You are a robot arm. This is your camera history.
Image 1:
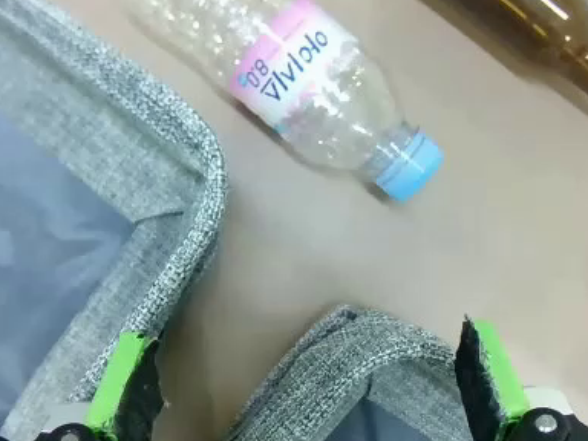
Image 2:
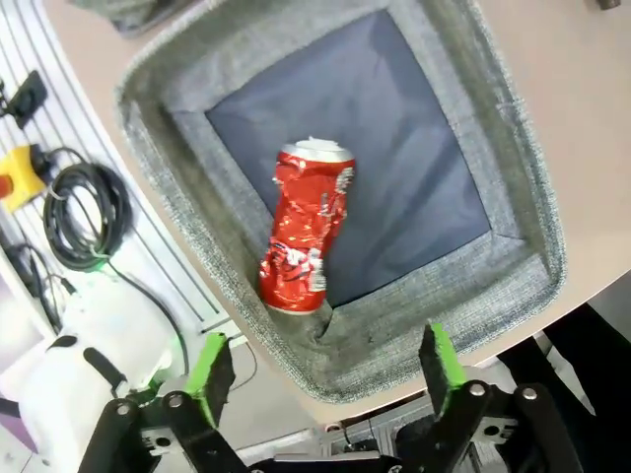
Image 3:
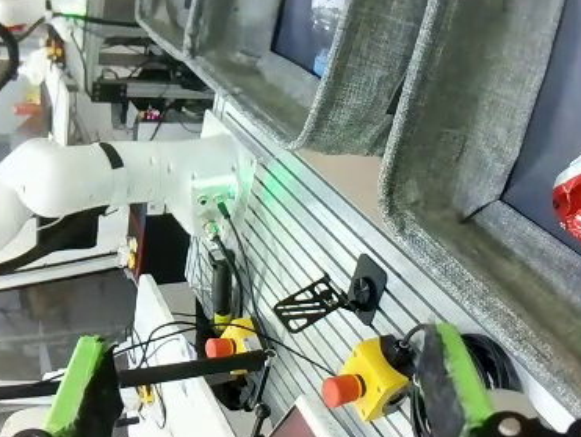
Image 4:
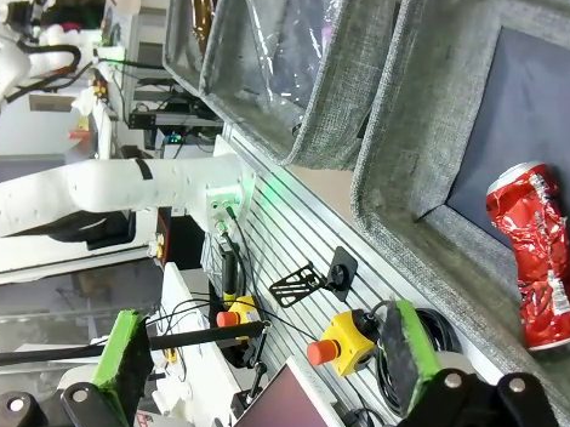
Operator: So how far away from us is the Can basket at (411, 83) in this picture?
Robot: approximately 33.3 cm
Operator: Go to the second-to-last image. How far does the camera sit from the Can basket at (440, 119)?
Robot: approximately 36.1 cm
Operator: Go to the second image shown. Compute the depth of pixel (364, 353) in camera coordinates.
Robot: approximately 29.4 cm
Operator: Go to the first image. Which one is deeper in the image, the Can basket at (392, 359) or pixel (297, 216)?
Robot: pixel (297, 216)
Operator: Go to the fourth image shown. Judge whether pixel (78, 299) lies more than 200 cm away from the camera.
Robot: yes
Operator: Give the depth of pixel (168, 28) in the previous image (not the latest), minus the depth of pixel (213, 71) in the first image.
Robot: 53.7 cm
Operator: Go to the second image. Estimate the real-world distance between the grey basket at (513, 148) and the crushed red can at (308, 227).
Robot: approximately 15.5 cm
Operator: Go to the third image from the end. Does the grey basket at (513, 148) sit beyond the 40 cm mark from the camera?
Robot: no
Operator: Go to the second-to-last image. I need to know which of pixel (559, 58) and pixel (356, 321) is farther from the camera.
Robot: pixel (356, 321)
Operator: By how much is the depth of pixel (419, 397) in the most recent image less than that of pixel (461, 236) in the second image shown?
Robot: 19.1 cm
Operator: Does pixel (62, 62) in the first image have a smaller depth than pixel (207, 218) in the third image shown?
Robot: yes
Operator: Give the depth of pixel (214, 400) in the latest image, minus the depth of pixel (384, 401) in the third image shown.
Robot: 38.7 cm
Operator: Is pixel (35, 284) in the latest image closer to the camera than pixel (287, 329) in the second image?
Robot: no
